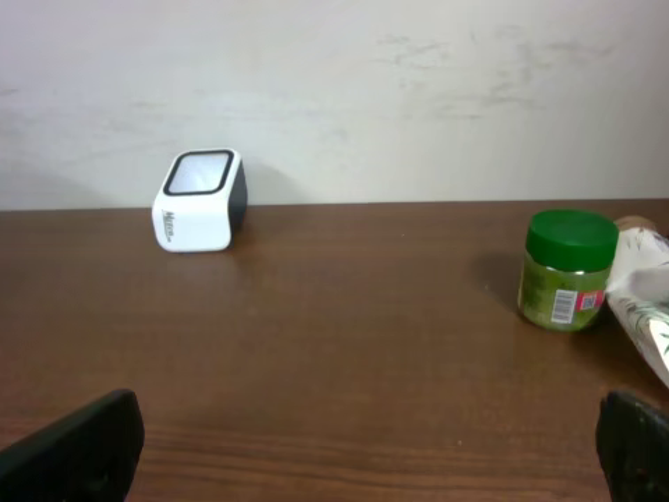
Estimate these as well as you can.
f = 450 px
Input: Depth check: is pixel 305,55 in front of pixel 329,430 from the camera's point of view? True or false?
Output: False.
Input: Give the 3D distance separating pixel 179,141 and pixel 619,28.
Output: 0.556 m.
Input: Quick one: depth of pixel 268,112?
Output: 0.588 m.
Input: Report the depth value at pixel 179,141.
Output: 0.626 m.
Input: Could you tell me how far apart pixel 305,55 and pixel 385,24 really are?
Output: 0.101 m.
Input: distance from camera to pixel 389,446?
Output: 0.283 m.
